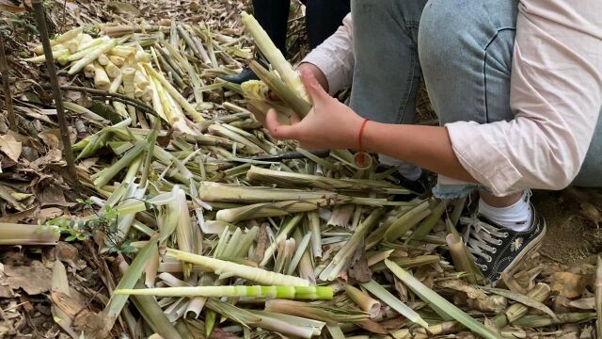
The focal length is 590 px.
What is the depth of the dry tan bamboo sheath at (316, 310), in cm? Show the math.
Endpoints: (265, 304), (367, 319)
Real span ≈ 20.2 cm
Apparent span = √((367 − 265)² + (319 − 304)²) = 103 px
Depth = focal length × real span / apparent span = 590 × 20.2 / 103 = 115.7 cm
